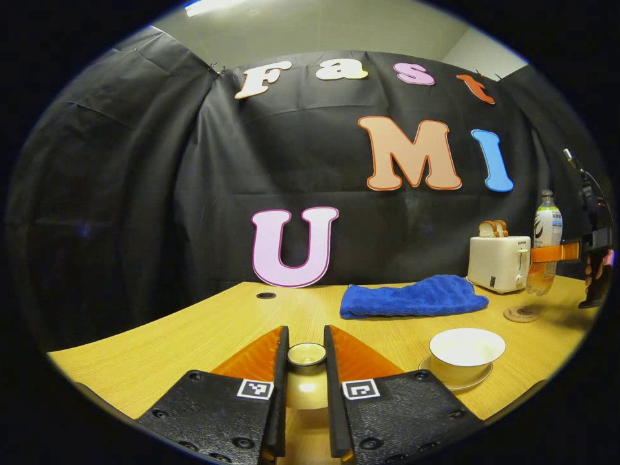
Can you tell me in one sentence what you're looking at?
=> I see my gripper's jaws over a wooden table with a toaster holding bread, a blue towel, a white bowl and a bottle, in front of a black curtain with large colourful letters on it.
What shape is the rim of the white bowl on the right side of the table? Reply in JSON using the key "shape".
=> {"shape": "round"}
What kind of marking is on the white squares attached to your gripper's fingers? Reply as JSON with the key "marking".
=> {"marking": "black-and-white fiducial marker pattern"}
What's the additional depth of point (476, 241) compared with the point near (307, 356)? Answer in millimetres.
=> 417
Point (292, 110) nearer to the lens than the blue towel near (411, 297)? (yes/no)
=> no
